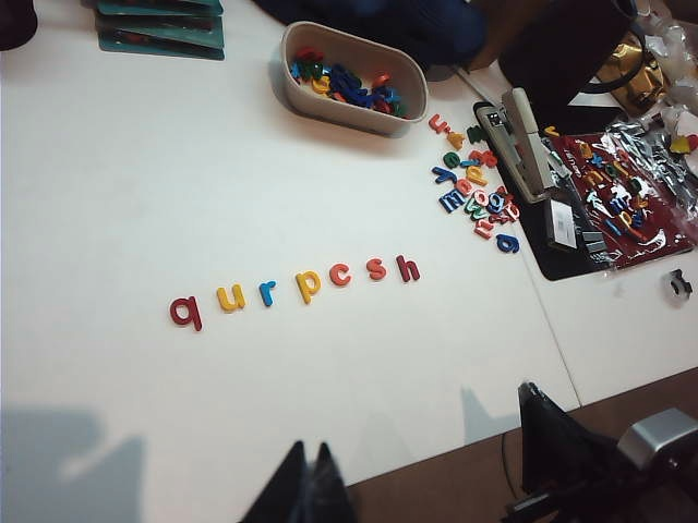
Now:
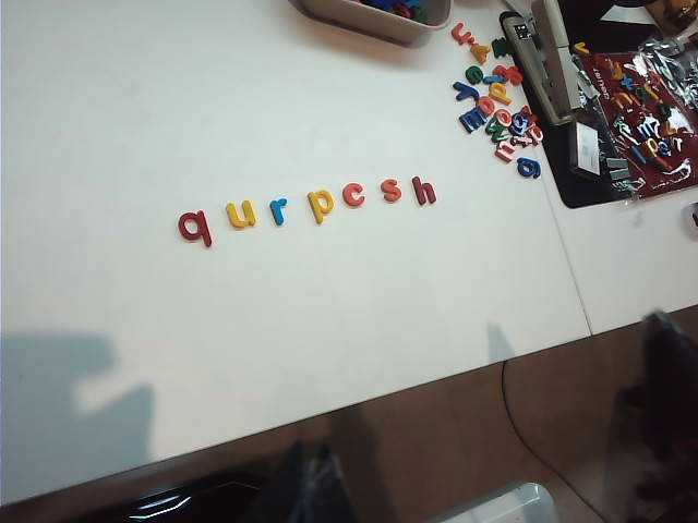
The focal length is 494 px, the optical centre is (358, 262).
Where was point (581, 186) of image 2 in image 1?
[559, 259]
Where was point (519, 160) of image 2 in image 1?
[498, 237]
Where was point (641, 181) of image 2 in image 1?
[618, 252]
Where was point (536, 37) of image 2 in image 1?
[507, 124]
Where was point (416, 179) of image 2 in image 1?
[400, 257]
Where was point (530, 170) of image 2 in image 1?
[509, 245]
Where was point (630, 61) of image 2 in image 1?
[599, 141]
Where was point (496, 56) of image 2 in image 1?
[472, 142]
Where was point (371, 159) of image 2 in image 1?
[356, 241]
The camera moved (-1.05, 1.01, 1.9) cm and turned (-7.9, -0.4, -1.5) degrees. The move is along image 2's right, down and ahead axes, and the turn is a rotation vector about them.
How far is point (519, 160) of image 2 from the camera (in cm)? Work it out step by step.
In image 1: (498, 237)
Lens distortion: small
Corrected for the turn = (498, 237) rotated by (7.9, 0.4, 1.5) degrees = (506, 171)
Parallax in x = 506 - 519 = -13 px
Pixels from centre = 506 - 358 = 148 px
Depth = (focal length * move right - pixels from centre * move ahead) / parallax = (494 * (-1.05) - 148 * 1.9) / (-13) = (-518.7 - 281.2) / (-13) = -799.9 / (-13) = 61.5 cm
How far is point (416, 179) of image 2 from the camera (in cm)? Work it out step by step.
In image 1: (400, 257)
Lens distortion: small
Corrected for the turn = (400, 257) rotated by (7.9, 0.4, 1.5) degrees = (405, 189)
Parallax in x = 405 - 416 = -11 px
Pixels from centre = 405 - 358 = 47 px
Depth = (focal length * move right - pixels from centre * move ahead) / parallax = (494 * (-1.05) - 47 * 1.9) / (-11) = (-518.7 - 89.3) / (-11) = -608 / (-11) = 55.3 cm
